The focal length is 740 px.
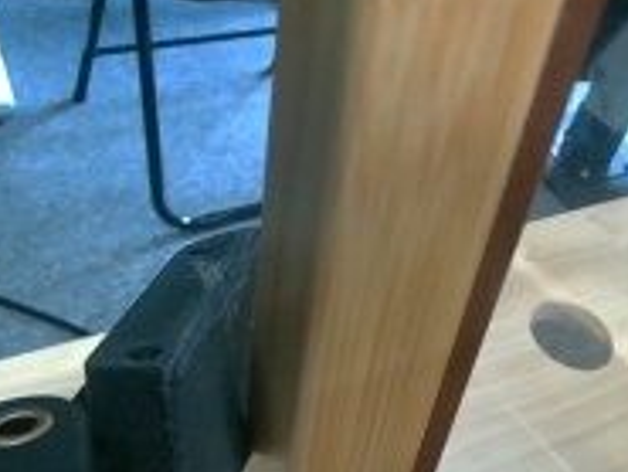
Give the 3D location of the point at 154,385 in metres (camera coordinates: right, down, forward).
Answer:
(-0.015, 0.014, 0.072)

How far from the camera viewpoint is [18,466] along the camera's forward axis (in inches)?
2.55

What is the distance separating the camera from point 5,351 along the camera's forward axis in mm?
1047

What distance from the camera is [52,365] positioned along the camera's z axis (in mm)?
344

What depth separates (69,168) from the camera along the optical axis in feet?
4.300

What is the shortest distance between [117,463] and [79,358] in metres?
0.288

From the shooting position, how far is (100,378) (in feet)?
0.238

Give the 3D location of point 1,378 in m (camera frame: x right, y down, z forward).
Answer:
(-0.134, 0.062, 0.335)

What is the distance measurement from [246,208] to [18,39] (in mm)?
634

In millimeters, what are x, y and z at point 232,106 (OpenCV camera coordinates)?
(-155, -254, 1500)

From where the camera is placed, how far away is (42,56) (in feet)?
5.009

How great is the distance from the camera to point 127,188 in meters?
1.294

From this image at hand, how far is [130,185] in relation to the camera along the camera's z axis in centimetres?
130.0

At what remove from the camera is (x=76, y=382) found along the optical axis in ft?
1.110
